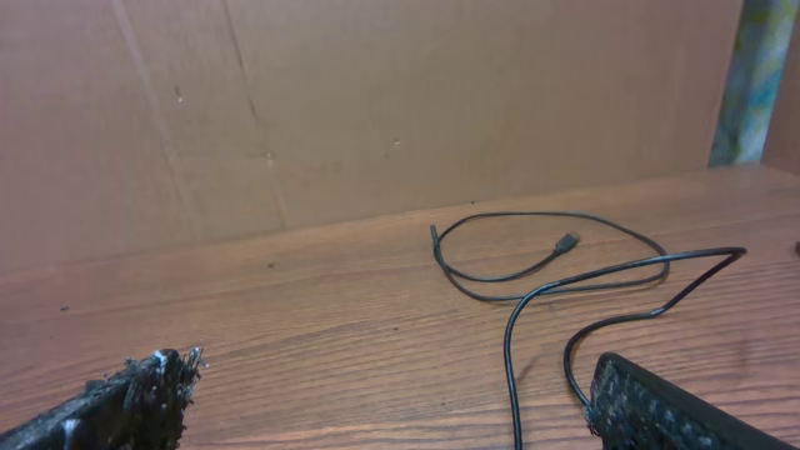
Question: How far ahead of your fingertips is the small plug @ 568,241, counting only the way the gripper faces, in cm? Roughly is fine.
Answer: 35

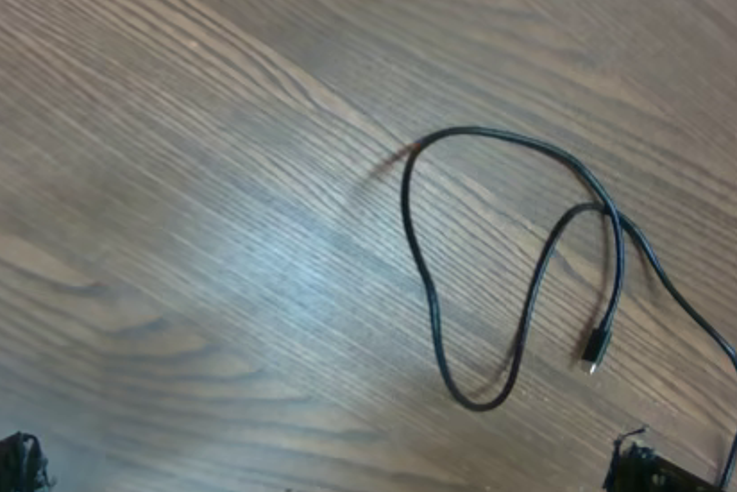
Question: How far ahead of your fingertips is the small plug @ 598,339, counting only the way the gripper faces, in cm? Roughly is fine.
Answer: 25

